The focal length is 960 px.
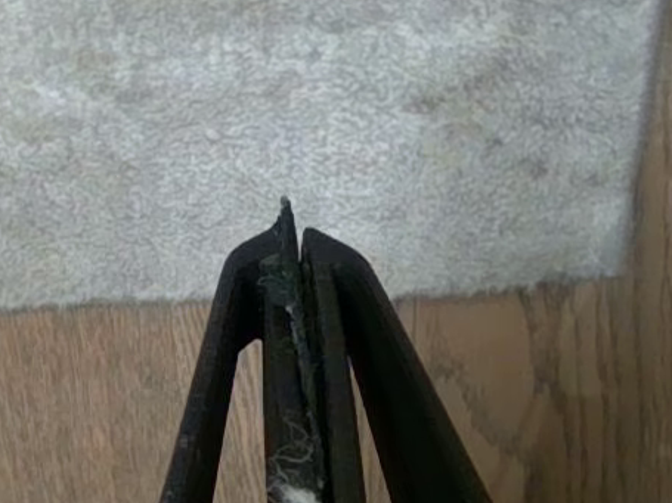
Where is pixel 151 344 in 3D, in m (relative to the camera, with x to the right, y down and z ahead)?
(-0.101, 0.051, 0.502)

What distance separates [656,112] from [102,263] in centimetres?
28.0

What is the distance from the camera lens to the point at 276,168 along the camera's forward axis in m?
0.461

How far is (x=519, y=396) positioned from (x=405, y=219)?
0.135m

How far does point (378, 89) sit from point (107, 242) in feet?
0.498

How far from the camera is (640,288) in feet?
1.705

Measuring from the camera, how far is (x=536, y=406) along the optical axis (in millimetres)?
542

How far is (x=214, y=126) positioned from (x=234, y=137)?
11 mm

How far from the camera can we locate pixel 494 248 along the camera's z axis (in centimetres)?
48.1

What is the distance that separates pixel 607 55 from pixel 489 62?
0.175 feet

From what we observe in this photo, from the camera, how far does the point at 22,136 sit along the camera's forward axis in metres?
0.444

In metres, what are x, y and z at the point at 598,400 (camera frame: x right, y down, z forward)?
(0.143, 0.084, 0.544)

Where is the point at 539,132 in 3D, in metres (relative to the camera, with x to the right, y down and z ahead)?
(0.093, -0.054, 0.464)

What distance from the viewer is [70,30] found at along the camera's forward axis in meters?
0.429

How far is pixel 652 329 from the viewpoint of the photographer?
1.739ft

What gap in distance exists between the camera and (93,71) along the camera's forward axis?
1.434 feet

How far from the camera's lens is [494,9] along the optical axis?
44.3cm
